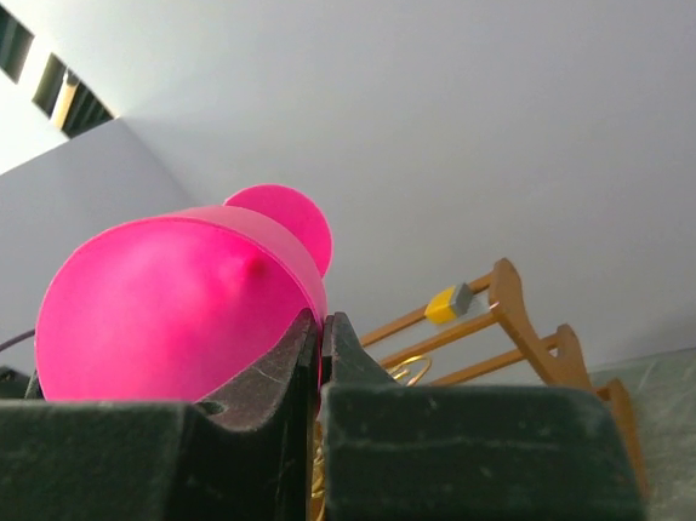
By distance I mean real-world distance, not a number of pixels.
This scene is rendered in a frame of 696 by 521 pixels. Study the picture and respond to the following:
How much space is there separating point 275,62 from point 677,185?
60.4 cm

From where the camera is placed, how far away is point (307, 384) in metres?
0.087

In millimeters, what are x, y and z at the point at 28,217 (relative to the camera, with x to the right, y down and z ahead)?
(-575, -77, 844)

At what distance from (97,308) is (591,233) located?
67.8 cm

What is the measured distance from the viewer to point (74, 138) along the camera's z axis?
945 millimetres

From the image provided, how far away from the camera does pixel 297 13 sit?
712 millimetres

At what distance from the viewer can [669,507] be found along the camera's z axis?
0.513m

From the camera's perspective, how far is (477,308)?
53.5 cm

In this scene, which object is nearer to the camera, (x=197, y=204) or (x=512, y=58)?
(x=512, y=58)

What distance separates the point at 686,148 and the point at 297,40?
0.549 m

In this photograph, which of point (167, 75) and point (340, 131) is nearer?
point (340, 131)

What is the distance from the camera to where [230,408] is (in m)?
0.074

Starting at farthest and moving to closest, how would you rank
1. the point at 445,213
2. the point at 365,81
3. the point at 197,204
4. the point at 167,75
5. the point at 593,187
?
the point at 197,204 → the point at 167,75 → the point at 445,213 → the point at 365,81 → the point at 593,187

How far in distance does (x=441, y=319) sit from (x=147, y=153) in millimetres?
791

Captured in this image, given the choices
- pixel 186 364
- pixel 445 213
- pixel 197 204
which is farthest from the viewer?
pixel 197 204

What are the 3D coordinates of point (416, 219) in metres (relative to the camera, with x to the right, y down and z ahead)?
(0.116, -0.069, 0.813)

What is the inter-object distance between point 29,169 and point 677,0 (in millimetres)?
1009

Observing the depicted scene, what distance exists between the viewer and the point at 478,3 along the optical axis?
57.8cm

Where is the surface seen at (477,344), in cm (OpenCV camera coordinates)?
(22.0, 14.4, 81.5)

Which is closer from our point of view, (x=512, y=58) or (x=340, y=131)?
(x=512, y=58)

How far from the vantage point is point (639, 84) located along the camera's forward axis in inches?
21.24

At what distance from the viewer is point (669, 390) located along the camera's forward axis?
637mm

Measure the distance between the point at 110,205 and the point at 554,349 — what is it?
843 millimetres
